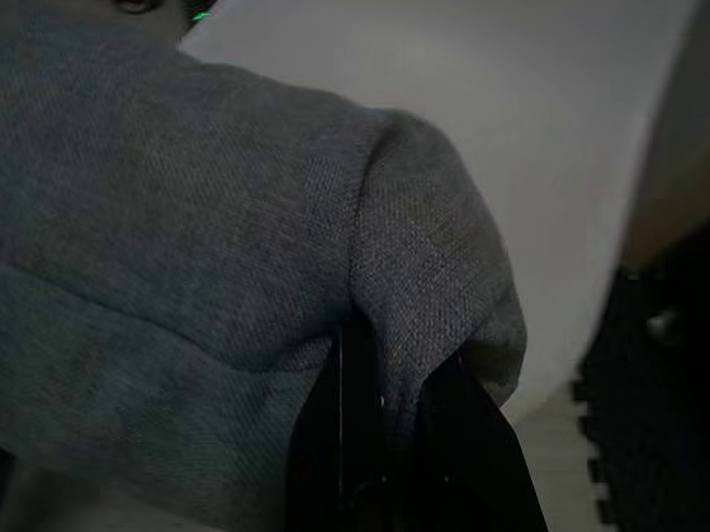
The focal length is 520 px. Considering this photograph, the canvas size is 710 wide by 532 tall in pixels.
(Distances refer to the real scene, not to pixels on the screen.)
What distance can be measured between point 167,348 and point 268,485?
1.27 inches

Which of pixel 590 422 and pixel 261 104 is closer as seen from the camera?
pixel 261 104

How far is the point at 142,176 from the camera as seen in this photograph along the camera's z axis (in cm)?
10.2

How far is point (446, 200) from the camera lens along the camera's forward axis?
98 millimetres

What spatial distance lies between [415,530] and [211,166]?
0.243 ft

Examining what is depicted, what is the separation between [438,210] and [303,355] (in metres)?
0.037

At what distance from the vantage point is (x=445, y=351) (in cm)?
8.1

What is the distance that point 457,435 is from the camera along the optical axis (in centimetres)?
7.0

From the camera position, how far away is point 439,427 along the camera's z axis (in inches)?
2.79

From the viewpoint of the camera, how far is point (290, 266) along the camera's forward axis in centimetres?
9.4

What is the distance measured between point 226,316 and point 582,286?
0.356 m

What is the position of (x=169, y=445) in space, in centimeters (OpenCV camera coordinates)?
(-3.6, 3.5, 10.0)

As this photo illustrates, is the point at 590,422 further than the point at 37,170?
Yes

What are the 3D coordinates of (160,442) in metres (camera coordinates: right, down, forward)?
(-0.038, 0.035, 0.100)

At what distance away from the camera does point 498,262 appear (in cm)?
9.8

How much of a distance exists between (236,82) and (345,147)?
3.6 centimetres

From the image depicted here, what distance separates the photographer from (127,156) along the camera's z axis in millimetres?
104

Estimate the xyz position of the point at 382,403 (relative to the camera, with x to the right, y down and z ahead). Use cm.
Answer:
(0.4, 2.2, 8.1)

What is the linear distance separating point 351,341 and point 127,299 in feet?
0.155

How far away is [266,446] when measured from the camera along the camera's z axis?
0.096 metres

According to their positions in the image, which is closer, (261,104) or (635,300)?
(261,104)
